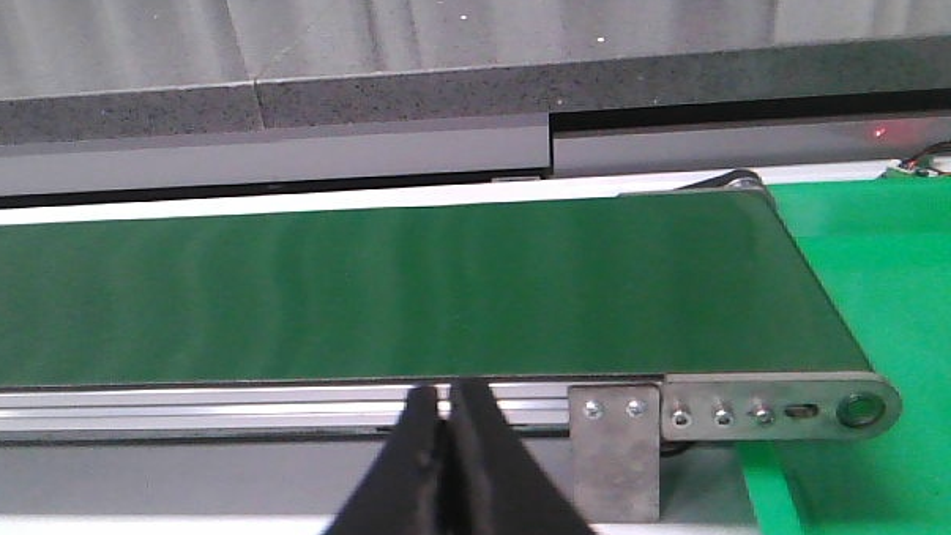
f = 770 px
To get the green conveyor belt at (693,280) onto the green tray at (854,515), is the required image direction down or up?
Answer:
Down
Someone wants to drag the green tray at (854,515) to the green conveyor belt at (693,280). Do they drag it right or left in the picture?
Answer:
Left
